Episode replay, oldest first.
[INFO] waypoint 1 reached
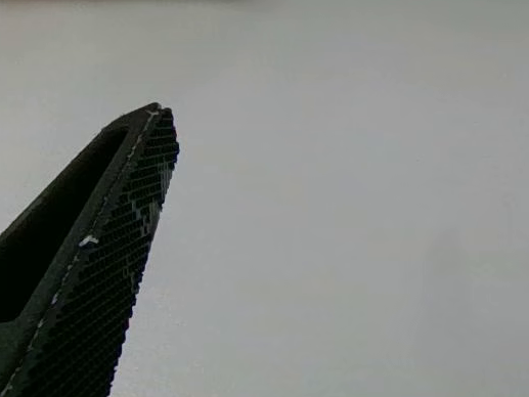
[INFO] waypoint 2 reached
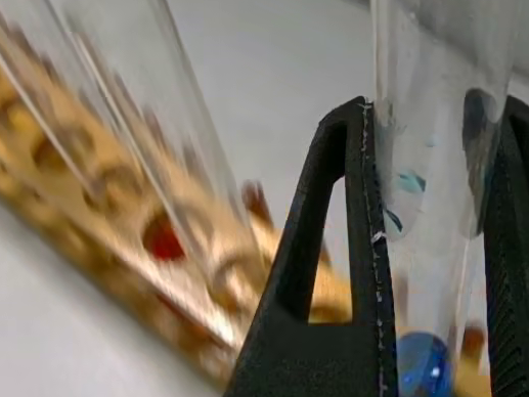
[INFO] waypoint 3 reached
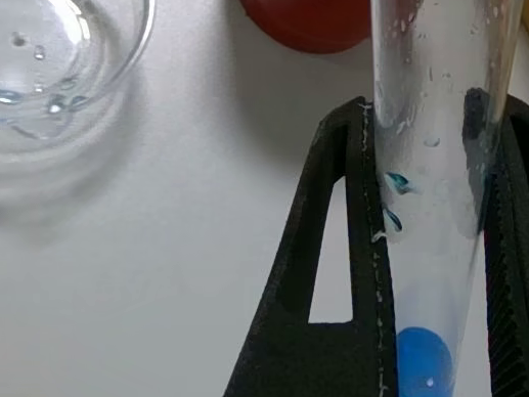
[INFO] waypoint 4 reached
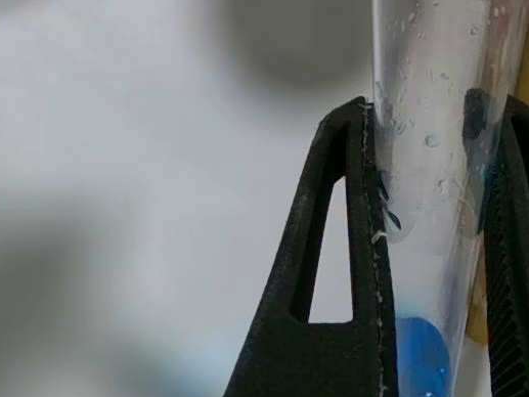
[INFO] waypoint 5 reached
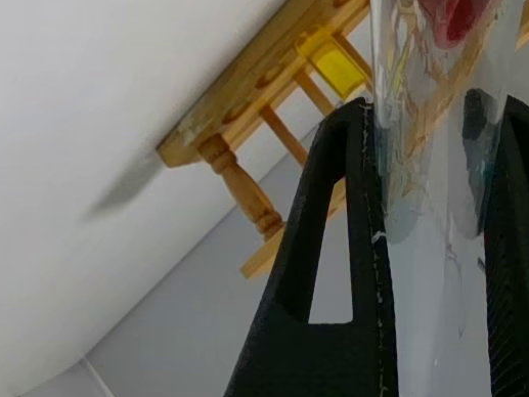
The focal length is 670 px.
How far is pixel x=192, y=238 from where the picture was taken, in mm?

~603 mm.

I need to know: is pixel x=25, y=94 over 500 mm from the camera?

No.

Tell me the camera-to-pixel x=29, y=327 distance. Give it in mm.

~504 mm.

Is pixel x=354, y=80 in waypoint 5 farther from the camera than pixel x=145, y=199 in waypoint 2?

Yes.

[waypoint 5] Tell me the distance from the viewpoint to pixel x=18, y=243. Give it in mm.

~358 mm.

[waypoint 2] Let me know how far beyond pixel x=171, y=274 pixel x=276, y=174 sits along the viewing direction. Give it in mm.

~125 mm.

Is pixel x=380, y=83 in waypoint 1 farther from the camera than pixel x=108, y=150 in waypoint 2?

Yes.

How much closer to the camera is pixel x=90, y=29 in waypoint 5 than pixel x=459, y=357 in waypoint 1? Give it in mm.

68 mm.

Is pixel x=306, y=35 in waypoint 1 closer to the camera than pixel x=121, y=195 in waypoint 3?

No.

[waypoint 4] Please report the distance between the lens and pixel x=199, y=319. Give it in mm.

~244 mm.

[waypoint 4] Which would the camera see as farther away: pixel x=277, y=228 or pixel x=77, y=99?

Pixel x=277, y=228.

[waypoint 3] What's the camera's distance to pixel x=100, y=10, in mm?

~267 mm.

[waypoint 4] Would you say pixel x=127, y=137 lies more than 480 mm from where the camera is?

No.

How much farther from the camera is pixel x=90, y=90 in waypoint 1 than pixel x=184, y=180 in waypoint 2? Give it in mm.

242 mm.

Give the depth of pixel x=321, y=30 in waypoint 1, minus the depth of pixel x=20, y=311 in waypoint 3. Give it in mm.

257 mm.

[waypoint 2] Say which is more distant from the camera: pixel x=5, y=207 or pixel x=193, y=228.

Pixel x=5, y=207.

